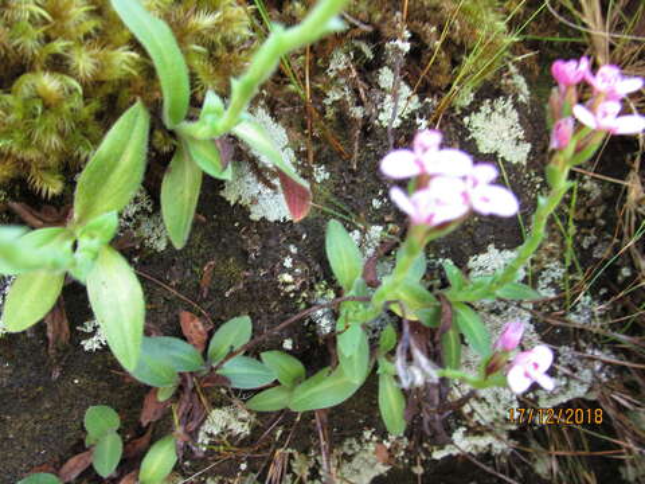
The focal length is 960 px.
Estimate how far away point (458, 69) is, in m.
0.221
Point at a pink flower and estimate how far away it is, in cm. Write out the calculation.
Location: (426, 159)
Endpoints: (380, 162), (469, 156)
Span in pixels = sqrt((469 - 380)^2 + (162 - 156)^2) = 89 px
Physical span: about 1.5 cm
Depth = focal length * physical span / span in pixels = 960 * 1.5 / 89 = 16.2 cm
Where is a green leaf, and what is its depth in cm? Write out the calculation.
Location: (114, 167)
Endpoints: (82, 225), (144, 108)
Span in pixels = sqrt((144 - 82)^2 + (225 - 108)^2) = 132 px
Physical span: about 2.6 cm
Depth = focal length * physical span / span in pixels = 960 * 2.6 / 132 = 18.9 cm
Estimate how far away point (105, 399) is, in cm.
21.3
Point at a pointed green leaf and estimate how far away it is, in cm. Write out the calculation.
Location: (117, 305)
Endpoints: (105, 246), (131, 370)
Span in pixels = sqrt((131 - 105)^2 + (370 - 246)^2) = 127 px
Physical span: about 2.4 cm
Depth = focal length * physical span / span in pixels = 960 * 2.4 / 127 = 18.1 cm
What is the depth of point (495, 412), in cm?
24.0
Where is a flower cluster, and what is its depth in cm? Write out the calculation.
Location: (445, 183)
Endpoints: (382, 162), (518, 207)
Span in pixels = sqrt((518 - 382)^2 + (207 - 162)^2) = 143 px
Physical span: about 2.4 cm
Depth = focal length * physical span / span in pixels = 960 * 2.4 / 143 = 16.1 cm
